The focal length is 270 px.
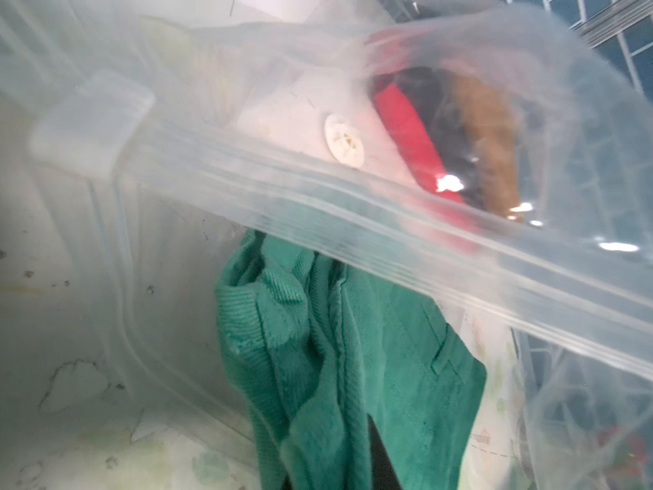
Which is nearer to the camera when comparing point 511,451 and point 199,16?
point 199,16

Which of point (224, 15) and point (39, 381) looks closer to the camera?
point (39, 381)

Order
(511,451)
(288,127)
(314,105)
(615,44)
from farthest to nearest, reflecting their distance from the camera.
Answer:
(615,44)
(511,451)
(314,105)
(288,127)

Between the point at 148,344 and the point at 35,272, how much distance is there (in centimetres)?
5.3

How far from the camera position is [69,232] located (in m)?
0.13

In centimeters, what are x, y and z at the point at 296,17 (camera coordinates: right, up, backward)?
(-2.8, 20.1, -27.6)

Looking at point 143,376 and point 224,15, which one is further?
point 224,15

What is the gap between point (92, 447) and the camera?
11.8 cm

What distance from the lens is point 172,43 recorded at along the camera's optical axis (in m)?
0.19

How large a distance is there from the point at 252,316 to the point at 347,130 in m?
0.23

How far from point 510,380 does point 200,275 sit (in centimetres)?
54.7

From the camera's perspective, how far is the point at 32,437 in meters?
0.11

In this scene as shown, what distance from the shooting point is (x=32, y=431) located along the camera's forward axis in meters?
0.11

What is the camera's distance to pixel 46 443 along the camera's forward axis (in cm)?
11.1

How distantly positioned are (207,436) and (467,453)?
32.5 centimetres

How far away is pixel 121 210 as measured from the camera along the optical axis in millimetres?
147

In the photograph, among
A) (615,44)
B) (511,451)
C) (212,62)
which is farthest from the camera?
(615,44)

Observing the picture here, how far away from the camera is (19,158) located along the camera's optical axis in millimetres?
128

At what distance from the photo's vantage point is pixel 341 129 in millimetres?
279

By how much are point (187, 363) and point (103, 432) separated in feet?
0.13

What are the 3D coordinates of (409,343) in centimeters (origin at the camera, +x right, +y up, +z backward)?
(6.6, -7.3, -20.8)

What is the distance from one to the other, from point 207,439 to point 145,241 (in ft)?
0.34

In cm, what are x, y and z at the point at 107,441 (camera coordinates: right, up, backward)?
(-9.8, -8.2, -12.2)
